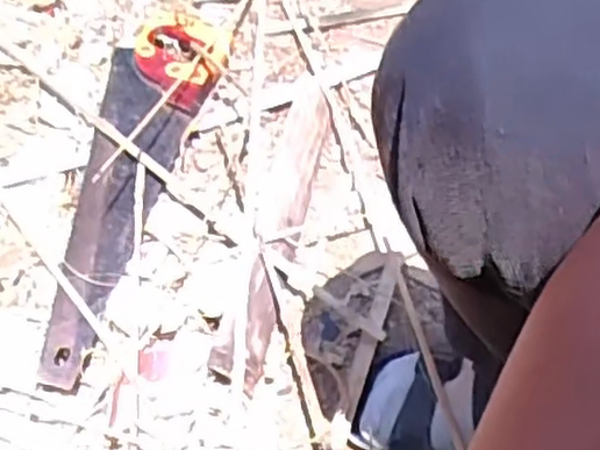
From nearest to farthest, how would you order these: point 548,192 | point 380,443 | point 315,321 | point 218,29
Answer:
point 548,192 < point 380,443 < point 315,321 < point 218,29

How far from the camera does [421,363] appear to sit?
27.77 inches

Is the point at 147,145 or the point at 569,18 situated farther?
the point at 147,145

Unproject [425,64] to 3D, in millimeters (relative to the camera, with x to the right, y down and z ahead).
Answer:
(61, -78, 387)

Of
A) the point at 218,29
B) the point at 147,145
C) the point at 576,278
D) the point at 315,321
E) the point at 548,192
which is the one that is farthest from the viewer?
the point at 218,29

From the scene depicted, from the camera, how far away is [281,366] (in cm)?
72.6

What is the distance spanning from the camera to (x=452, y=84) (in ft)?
1.24

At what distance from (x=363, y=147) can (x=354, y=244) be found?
13.9cm

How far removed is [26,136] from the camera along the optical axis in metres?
0.91

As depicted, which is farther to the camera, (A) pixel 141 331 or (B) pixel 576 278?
(A) pixel 141 331

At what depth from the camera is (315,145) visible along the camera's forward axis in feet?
2.90

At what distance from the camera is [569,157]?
363mm

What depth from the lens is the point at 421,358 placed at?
0.71m

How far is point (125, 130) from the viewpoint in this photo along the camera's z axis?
2.911ft

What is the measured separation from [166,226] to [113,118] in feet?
0.53

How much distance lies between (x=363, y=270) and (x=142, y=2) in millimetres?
526

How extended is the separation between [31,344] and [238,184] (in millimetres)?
267

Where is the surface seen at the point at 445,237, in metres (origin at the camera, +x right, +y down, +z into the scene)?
(0.073, 0.006, 0.398)

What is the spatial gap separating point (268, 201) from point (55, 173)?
9.40 inches

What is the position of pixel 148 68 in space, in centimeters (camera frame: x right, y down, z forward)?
(-18.1, -18.7, 93.8)

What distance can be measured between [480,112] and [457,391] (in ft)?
1.20

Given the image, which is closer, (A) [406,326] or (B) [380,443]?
(B) [380,443]

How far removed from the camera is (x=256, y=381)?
70.5 centimetres
